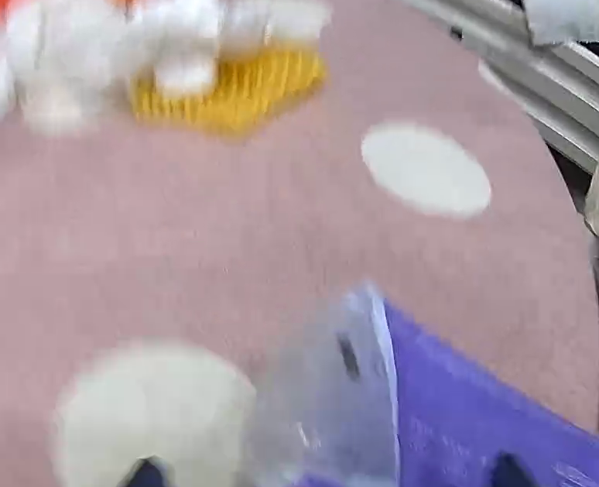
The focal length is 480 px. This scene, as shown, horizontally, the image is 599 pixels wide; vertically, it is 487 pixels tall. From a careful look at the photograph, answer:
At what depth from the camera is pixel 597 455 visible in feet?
0.34

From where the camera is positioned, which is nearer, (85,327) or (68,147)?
(85,327)

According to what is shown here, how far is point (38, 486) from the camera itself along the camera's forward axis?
11.5cm

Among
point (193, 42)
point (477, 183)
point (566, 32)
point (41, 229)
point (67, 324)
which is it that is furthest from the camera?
point (566, 32)

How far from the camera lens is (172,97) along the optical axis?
8.91 inches

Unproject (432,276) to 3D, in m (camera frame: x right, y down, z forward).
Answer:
(0.055, 0.013, 0.192)

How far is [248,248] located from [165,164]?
6.2cm

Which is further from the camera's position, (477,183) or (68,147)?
(477,183)

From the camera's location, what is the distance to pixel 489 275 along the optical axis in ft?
0.65

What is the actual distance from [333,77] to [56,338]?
0.22 meters

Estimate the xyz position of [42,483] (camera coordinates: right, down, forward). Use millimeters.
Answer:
(-81, 68, 116)

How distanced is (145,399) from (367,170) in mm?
147

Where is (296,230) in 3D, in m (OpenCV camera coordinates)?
(-0.001, -0.005, 0.196)

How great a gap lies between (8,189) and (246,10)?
0.442ft

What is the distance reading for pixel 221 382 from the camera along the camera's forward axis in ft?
0.49

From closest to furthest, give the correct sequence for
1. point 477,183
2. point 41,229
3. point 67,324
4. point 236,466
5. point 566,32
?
point 236,466, point 67,324, point 41,229, point 477,183, point 566,32

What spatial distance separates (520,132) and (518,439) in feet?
0.79

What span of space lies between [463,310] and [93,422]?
0.475 feet

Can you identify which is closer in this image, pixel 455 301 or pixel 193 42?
pixel 455 301

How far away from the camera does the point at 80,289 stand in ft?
0.53

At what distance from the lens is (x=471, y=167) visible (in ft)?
0.82

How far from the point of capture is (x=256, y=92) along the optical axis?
23.7cm

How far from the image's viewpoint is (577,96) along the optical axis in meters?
0.50
